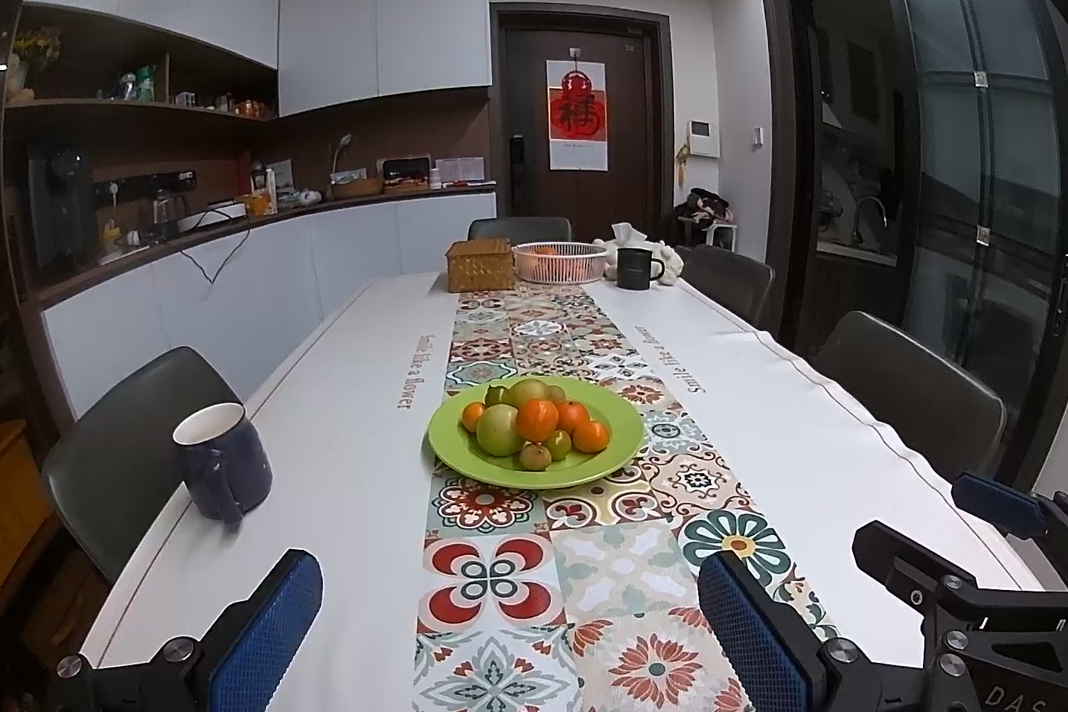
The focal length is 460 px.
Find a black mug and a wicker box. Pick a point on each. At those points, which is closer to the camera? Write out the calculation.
Black mug: at (219, 446), depth: about 33.8 cm
Wicker box: at (479, 265), depth: about 102.4 cm
Depths: 33.8 < 102.4
Answer: black mug
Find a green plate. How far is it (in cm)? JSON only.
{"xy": [459, 450], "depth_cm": 43.8}
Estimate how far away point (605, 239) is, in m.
2.452
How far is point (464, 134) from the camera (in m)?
1.970
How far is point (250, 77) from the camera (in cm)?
142.0
